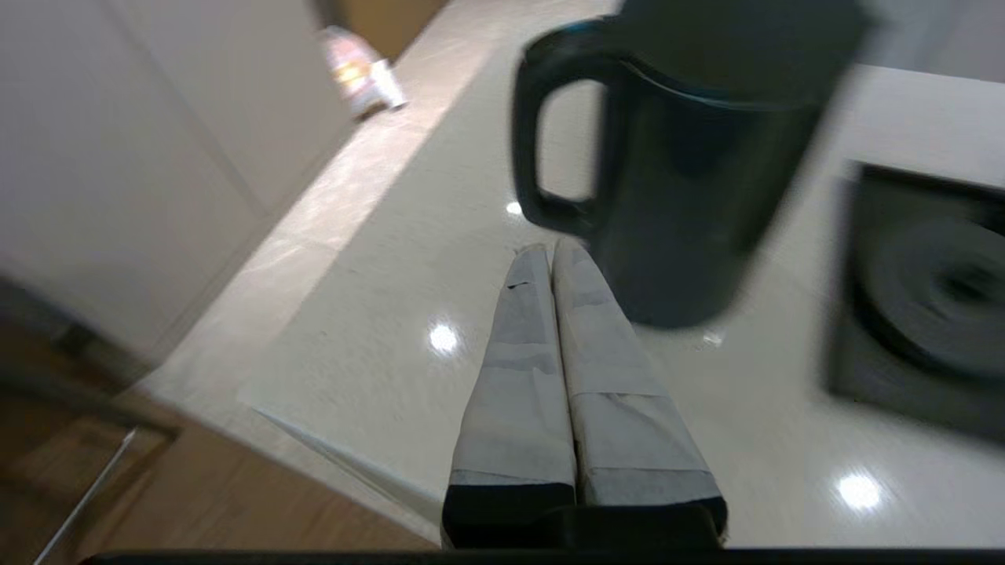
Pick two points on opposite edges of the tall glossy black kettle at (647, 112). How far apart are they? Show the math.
Physical span ≈ 16.0 cm
Edge pixels: (525, 51), (788, 183)
Span in the image = √((788 − 525)² + (183 − 51)²) = 294 px
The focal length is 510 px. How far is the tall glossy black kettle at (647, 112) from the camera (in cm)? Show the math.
Distance from the camera = focal length × physical span ÷ span in the image = 510 × 16.0 ÷ 294 = 27.8 cm
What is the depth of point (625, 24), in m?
0.283
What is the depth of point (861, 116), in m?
0.519
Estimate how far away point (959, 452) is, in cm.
34.2
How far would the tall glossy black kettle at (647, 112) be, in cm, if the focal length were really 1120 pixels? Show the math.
Distance from the camera = focal length × physical span ÷ span in the image = 1120 × 16.0 ÷ 294 = 61.0 cm
